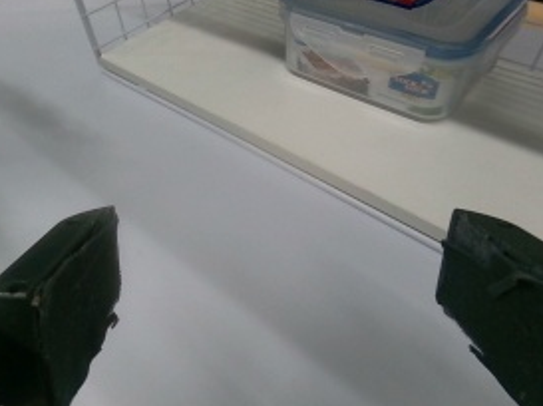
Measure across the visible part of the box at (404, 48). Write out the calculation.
True size ~ 12.3 cm
Endpoints: (285, 48), (502, 48)
Size in pixels = 502 - 285 = 217 px
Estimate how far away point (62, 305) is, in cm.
6.9
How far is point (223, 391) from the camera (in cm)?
17.4
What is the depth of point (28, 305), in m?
0.062
